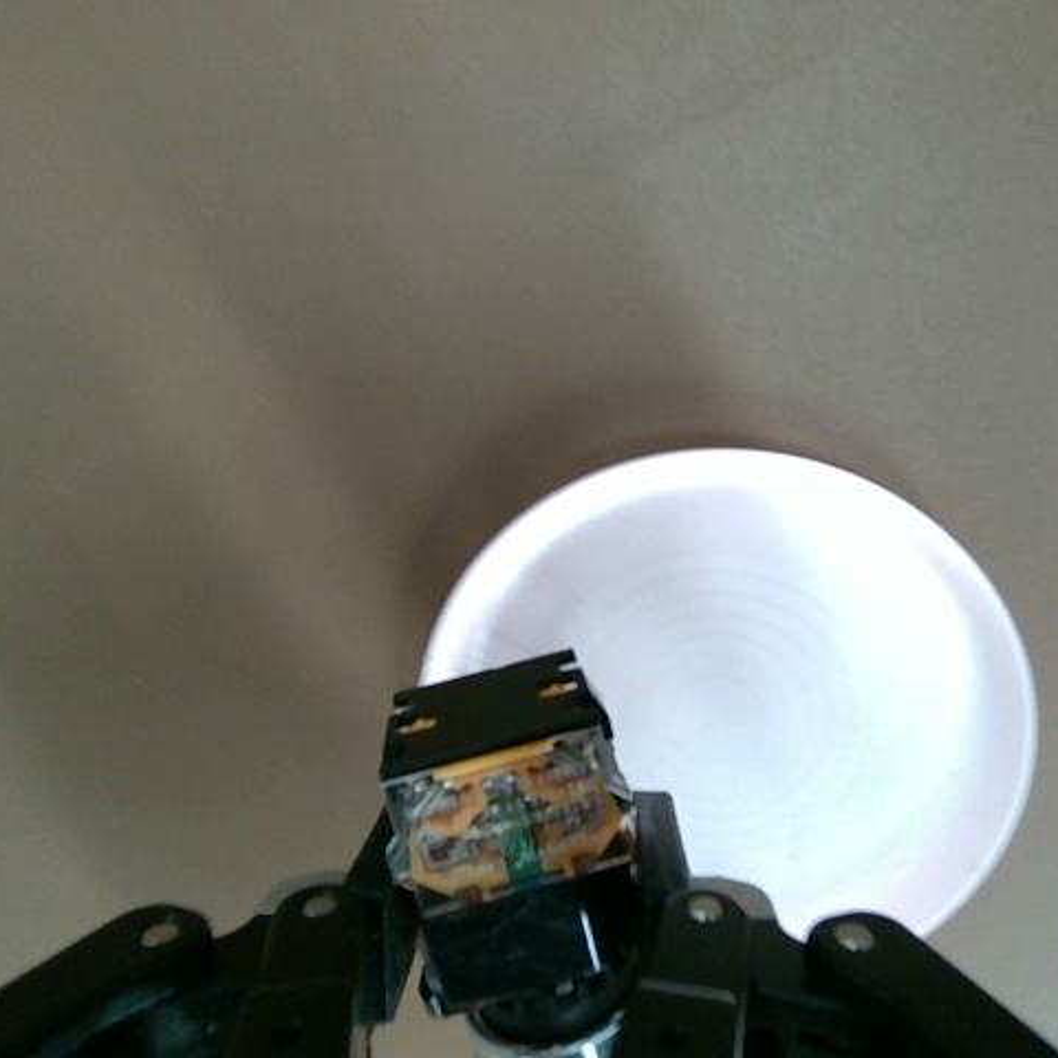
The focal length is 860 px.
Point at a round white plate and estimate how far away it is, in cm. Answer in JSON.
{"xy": [805, 666], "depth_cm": 26.2}
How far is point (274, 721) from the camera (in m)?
0.290
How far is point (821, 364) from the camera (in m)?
0.243
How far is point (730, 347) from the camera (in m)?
0.244
